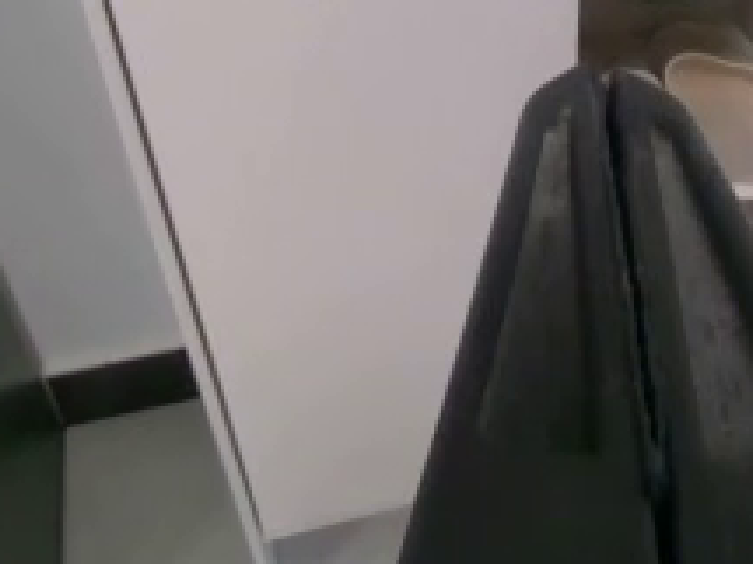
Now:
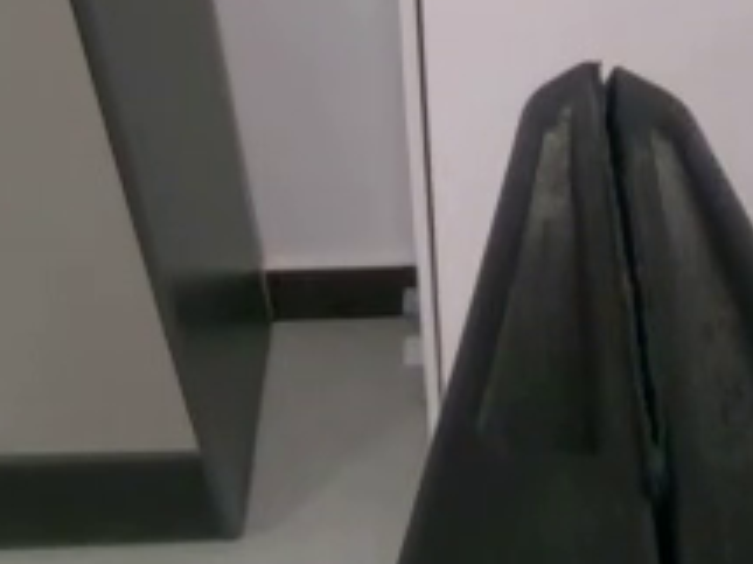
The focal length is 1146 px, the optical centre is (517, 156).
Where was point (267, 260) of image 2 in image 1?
[46, 365]
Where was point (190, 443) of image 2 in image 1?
out of view
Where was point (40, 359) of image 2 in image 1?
out of view
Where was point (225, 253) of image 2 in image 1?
out of view
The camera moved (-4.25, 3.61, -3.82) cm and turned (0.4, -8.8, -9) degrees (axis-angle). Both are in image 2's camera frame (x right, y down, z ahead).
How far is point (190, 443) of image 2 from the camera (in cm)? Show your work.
In image 1: out of view, so can't triangulate
Estimated depth ~ 86.6 cm
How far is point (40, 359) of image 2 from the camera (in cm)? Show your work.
In image 1: out of view, so can't triangulate
Estimated depth ~ 79.8 cm
